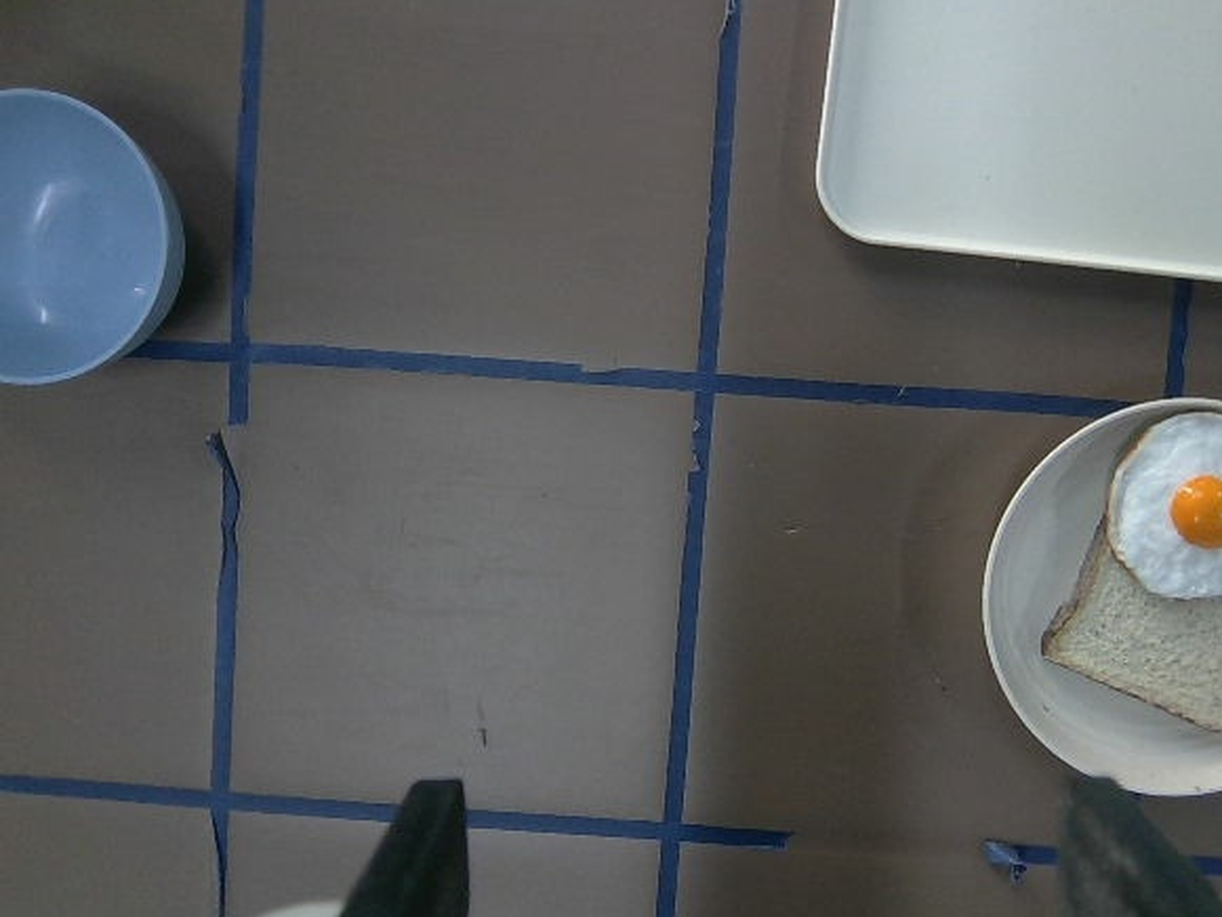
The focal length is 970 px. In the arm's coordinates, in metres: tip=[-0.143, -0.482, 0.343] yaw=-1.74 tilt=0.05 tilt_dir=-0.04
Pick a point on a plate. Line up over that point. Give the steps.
Plate: at (1096, 728)
Going straight down, the gripper lands at: (707, 527)
Gap right in the picture ≈ 0.200 m
Gap up in the picture ≈ -0.105 m
Picture right, in the arm's axes = (cos(yaw), sin(yaw)) = (cos(-1.74), sin(-1.74)) = (-0.168, -0.986)
Picture up, in the arm's axes = (-sin(yaw), cos(yaw)) = (0.986, -0.168)
Move = gap right × picture right + gap up × picture up = 0.200 × (-0.168, -0.986) + (-0.105) × (0.986, -0.168) = (-0.137, -0.180) m
Target = tip + move = (-0.143, -0.482) + (-0.137, -0.180) = (-0.280, -0.662) m
Distance to move = √((-0.137)² + (-0.180)²) = 0.226 m
Already lined up (within 0.02 m)? 0.226 ≥ 0.02, so no
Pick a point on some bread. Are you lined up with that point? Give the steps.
Bread: at (1193, 659)
Going straight down, the gripper lands at: (707, 527)
Gap right in the picture ≈ 0.244 m
Gap up in the picture ≈ -0.066 m
Picture right, in the arm's axes = (cos(yaw), sin(yaw)) = (cos(-1.74), sin(-1.74)) = (-0.168, -0.986)
Picture up, in the arm's axes = (-sin(yaw), cos(yaw)) = (0.986, -0.168)
Move = gap right × picture right + gap up × picture up = 0.244 × (-0.168, -0.986) + (-0.066) × (0.986, -0.168) = (-0.106, -0.229) m
Target = tip + move = (-0.143, -0.482) + (-0.106, -0.229) = (-0.249, -0.711) m
Distance to move = √((-0.106)² + (-0.229)²) = 0.252 m
Lined up (within 0.02 m)? 0.252 ≥ 0.02, so no
